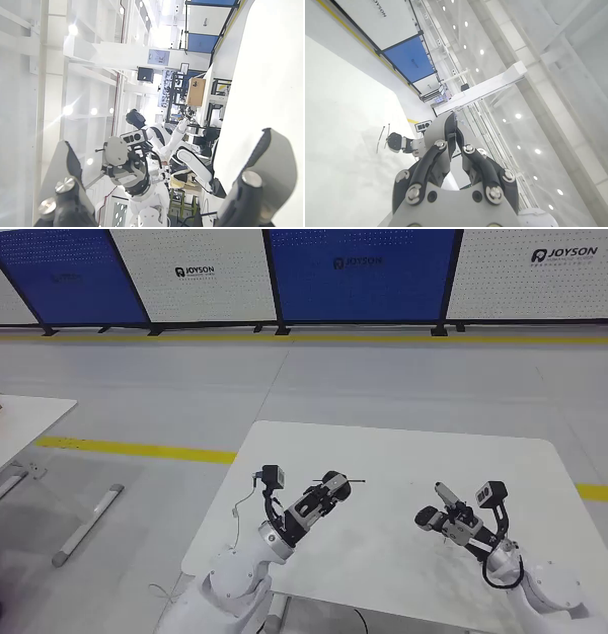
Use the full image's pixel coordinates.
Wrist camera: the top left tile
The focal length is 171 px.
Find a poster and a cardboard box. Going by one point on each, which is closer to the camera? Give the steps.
Poster: at (156, 56), depth ≈ 514.3 cm
Cardboard box: at (197, 86), depth ≈ 166.5 cm
Depths: 166.5 < 514.3
Answer: cardboard box
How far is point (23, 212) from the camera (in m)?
4.56
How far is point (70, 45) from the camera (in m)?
4.37
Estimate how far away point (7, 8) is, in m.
3.48
